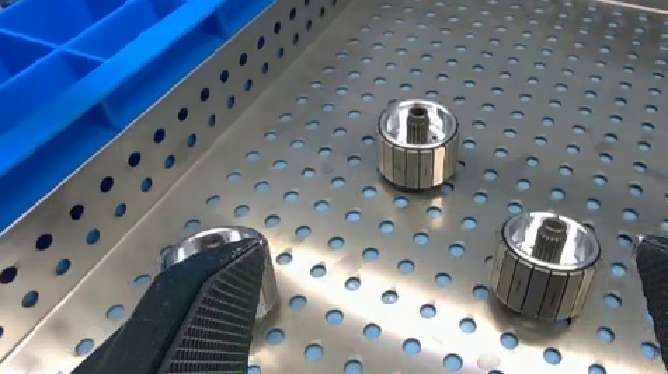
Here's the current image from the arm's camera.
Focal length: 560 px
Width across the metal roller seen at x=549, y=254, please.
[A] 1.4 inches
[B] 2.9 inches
A
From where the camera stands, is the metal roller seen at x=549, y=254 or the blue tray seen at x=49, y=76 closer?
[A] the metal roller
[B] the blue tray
A
